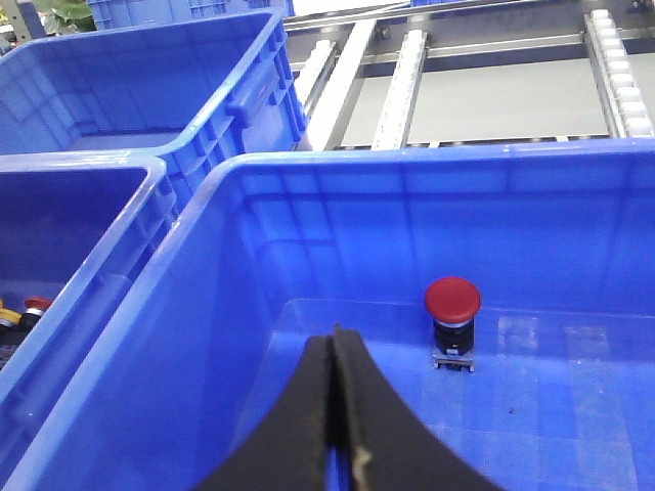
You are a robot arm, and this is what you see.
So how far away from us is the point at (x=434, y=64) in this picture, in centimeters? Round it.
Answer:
93 centimetres
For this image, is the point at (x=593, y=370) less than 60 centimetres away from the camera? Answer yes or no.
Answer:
yes
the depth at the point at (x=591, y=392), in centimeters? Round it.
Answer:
36 centimetres
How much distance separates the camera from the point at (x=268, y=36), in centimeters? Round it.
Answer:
59 centimetres
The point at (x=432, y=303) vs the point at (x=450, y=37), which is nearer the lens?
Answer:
the point at (x=432, y=303)
